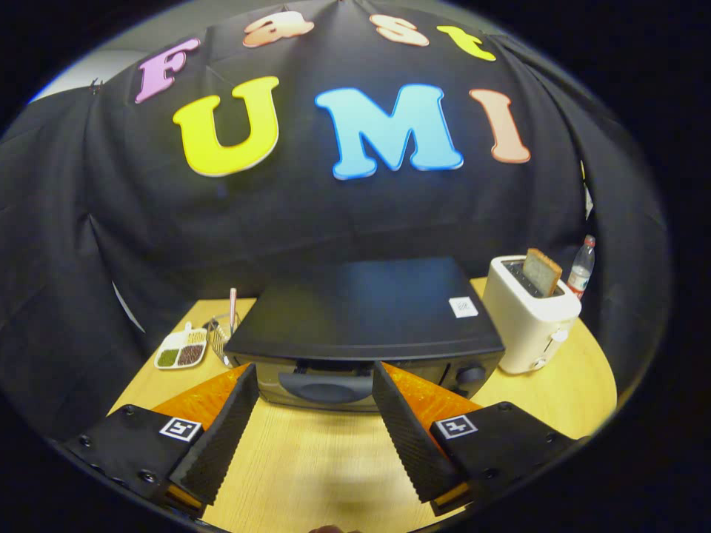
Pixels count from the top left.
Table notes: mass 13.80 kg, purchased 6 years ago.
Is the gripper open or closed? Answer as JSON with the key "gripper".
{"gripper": "open"}
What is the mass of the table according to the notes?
13.80 kg
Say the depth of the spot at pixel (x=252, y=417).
The estimated depth of the spot at pixel (x=252, y=417) from the camera is 27.9 centimeters.
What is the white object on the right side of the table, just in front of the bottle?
It is a white toaster with a slice of bread sticking out of the top.
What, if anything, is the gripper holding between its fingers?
The gripper is not holding anything.
